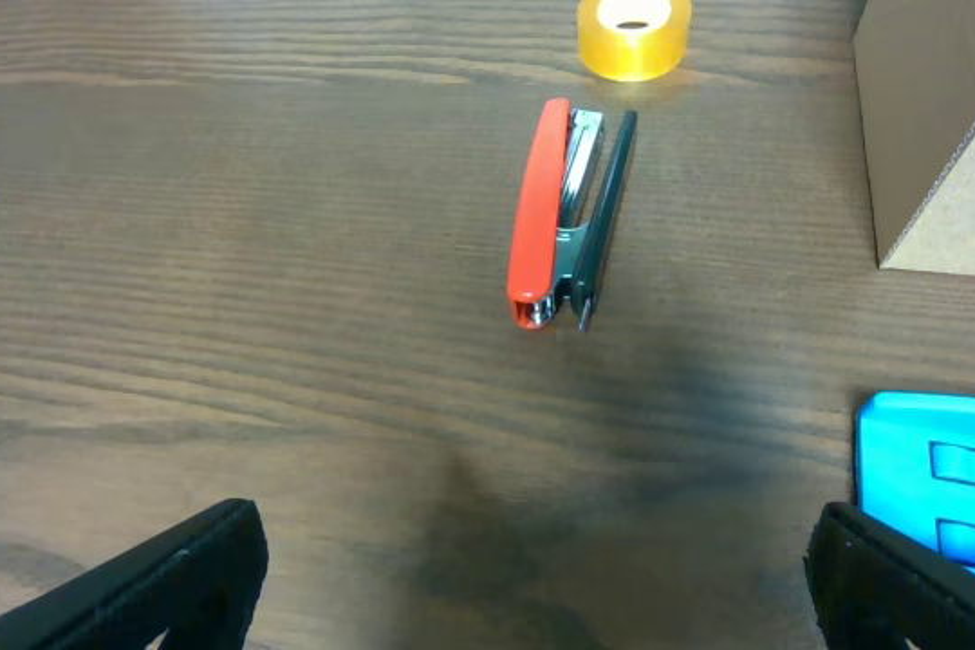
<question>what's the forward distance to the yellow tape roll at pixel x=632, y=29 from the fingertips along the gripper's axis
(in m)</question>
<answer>~0.218 meters.</answer>
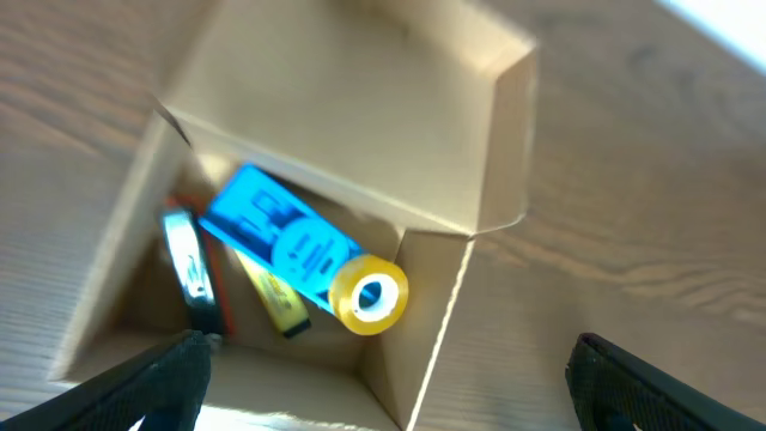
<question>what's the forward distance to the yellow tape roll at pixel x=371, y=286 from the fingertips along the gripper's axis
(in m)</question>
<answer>~0.154 meters.</answer>
